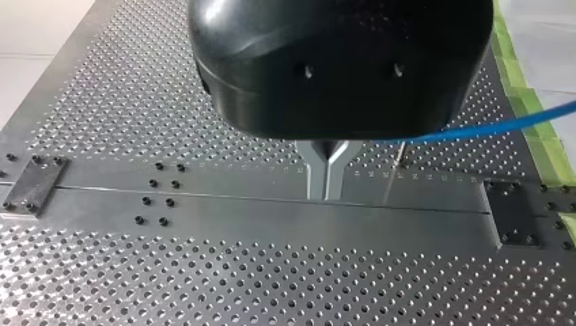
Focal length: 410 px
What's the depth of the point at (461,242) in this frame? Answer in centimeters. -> 50.9
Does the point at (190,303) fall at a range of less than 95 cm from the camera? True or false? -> True
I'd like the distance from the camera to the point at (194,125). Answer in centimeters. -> 63.3
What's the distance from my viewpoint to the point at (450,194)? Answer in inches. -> 21.8
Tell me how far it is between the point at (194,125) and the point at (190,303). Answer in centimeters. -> 28.4
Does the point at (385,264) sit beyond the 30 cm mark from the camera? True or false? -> True
